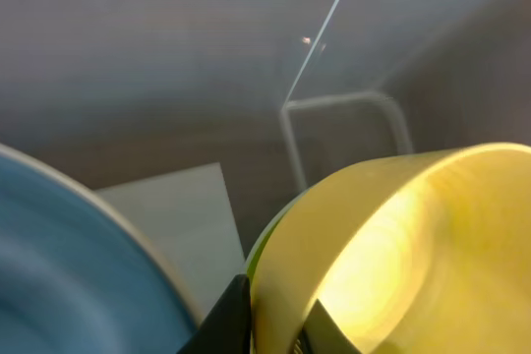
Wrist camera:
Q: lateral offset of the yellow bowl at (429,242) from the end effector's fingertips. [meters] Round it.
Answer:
Right by 0.07 meters
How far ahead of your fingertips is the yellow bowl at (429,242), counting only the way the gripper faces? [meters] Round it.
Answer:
0.04 meters
